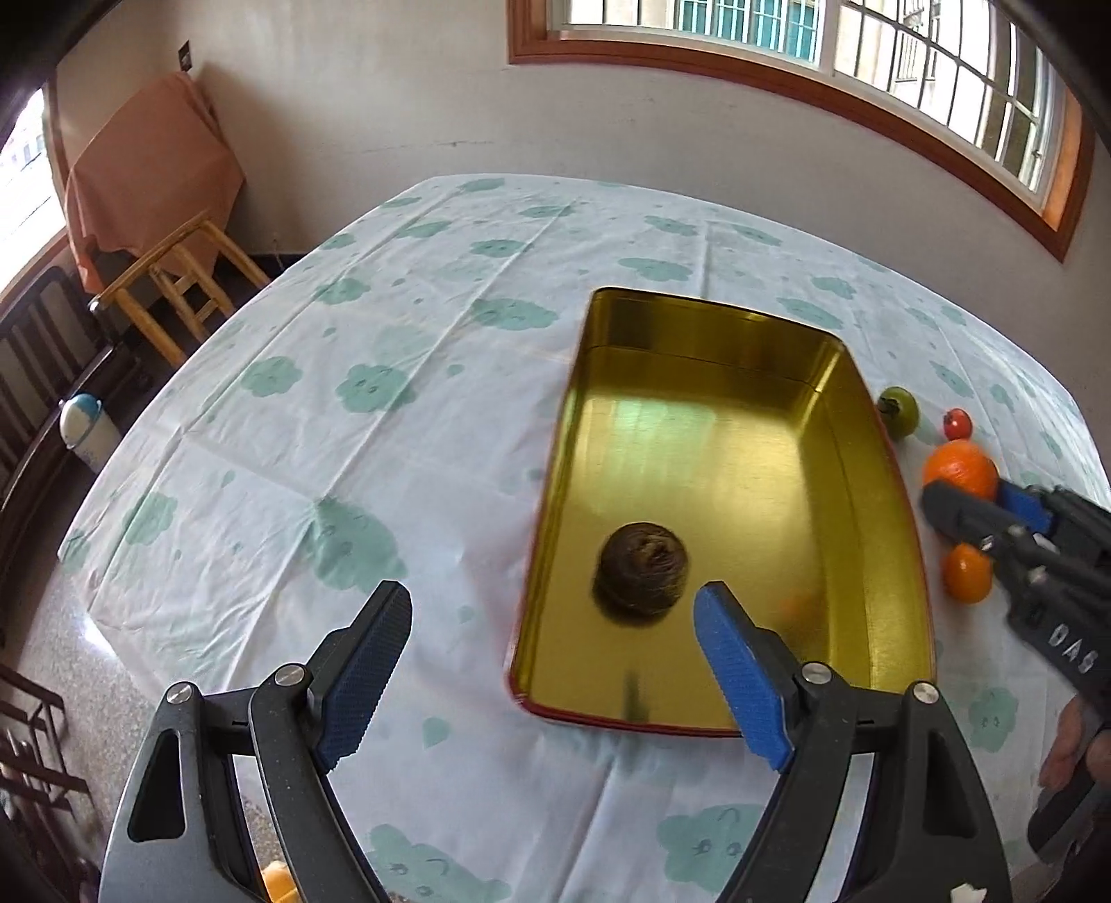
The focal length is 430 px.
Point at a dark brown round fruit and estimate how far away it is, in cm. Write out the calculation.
Location: (642, 562)
Endpoints: (634, 613), (651, 523)
Apparent span = √((651 - 634)² + (613 - 523)²) = 92 px
Actual span ≈ 3.9 cm
Depth = focal length × actual span / apparent span = 430 × 3.9 / 92 = 18.2 cm
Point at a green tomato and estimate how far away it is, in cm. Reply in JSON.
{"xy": [896, 406], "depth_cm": 22.6}
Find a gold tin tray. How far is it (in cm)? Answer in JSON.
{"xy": [730, 428], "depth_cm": 24.5}
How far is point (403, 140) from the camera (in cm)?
97.4
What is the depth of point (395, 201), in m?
0.51
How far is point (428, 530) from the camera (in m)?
0.20
